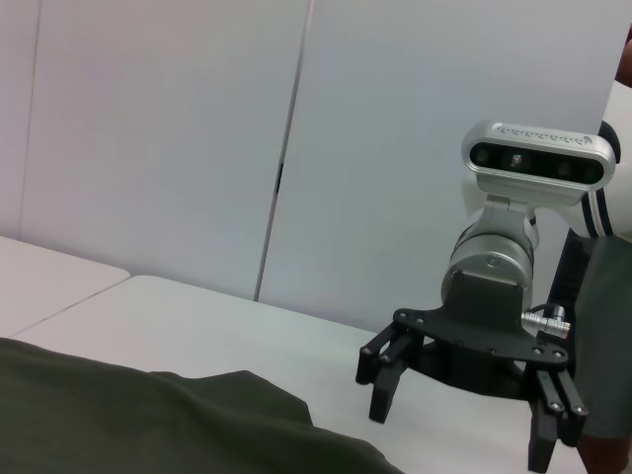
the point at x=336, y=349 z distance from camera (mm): 752
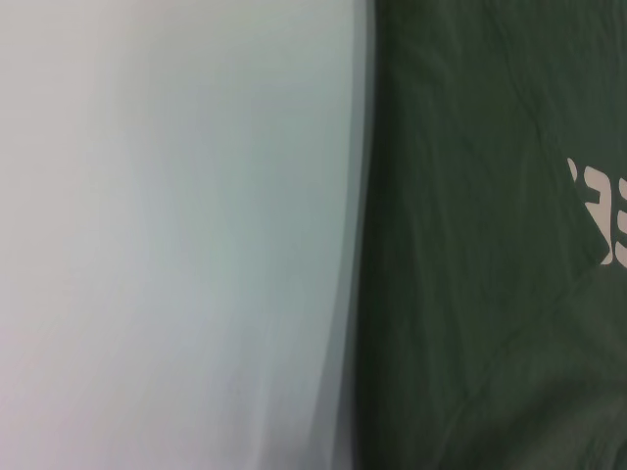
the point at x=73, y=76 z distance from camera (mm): 156
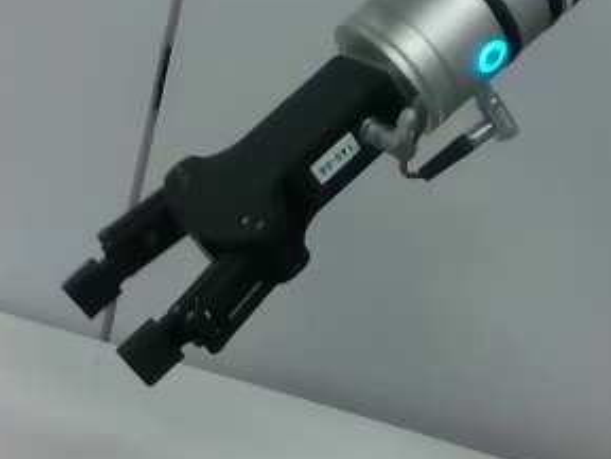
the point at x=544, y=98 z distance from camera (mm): 800
